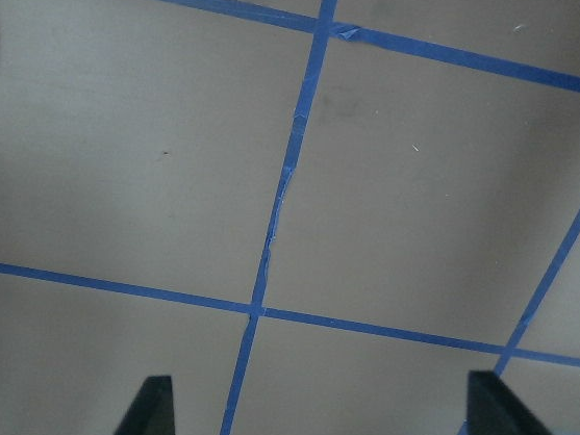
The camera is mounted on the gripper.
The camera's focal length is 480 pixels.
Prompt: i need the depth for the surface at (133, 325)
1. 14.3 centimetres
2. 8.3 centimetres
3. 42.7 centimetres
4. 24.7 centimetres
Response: 3.

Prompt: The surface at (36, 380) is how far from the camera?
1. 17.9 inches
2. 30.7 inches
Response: 1.

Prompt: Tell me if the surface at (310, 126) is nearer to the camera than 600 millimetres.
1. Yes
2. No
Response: 1.

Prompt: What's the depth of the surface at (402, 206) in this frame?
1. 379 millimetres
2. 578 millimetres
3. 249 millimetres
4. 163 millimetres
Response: 1.

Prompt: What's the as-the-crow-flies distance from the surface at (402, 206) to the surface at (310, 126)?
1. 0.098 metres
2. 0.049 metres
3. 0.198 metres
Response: 1.

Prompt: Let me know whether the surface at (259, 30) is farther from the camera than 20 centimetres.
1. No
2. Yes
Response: 2.

